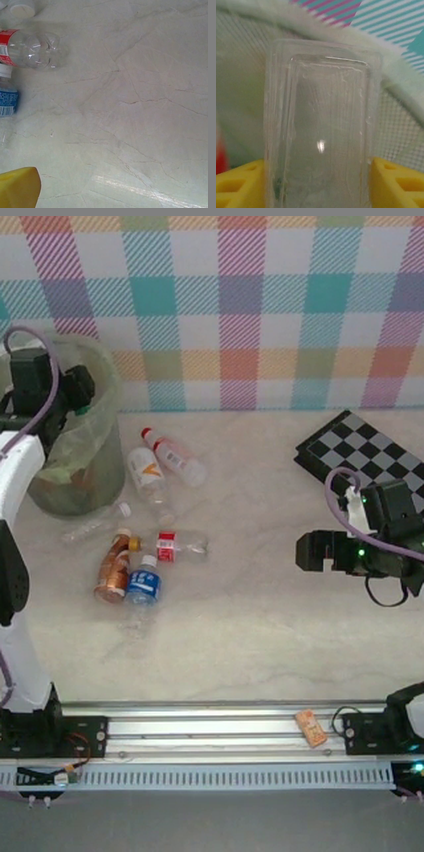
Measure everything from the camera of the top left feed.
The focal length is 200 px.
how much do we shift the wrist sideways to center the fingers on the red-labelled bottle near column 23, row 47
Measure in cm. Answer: 16.7 centimetres left
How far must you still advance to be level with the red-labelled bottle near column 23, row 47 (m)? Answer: 0.229 metres
